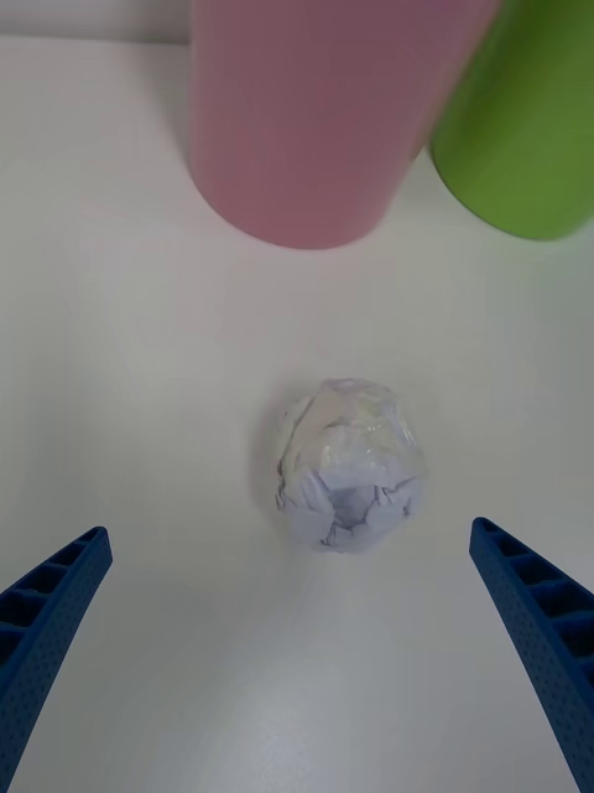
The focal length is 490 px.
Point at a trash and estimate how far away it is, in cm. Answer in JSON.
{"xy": [350, 467], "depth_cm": 20.0}
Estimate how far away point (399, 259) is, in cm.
34.4
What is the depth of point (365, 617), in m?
0.238
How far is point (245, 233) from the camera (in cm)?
32.3
